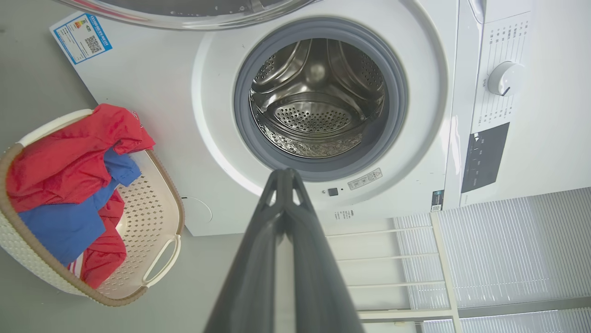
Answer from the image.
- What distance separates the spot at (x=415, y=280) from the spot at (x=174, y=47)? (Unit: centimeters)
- 220.7 cm
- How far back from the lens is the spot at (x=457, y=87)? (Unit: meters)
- 0.391 m
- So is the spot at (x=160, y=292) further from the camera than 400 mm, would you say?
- yes
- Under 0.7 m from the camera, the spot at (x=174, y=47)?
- yes
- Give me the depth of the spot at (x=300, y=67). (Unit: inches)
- 30.1 in
